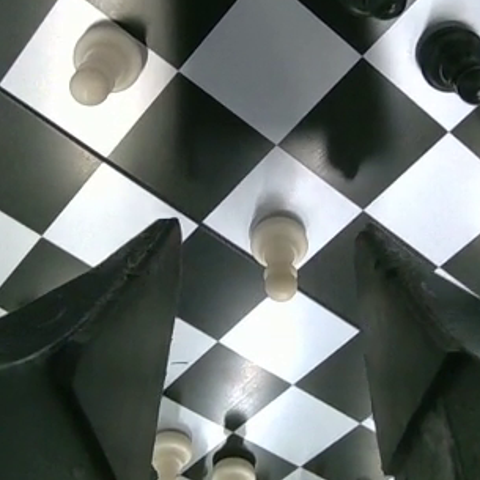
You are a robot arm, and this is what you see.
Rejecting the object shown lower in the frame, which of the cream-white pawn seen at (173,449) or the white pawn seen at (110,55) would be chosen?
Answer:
The white pawn
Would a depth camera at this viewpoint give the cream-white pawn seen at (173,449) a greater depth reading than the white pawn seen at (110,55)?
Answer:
Yes
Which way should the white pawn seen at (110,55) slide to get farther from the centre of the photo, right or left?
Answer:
Left
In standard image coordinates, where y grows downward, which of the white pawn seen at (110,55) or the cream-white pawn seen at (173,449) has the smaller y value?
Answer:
The white pawn
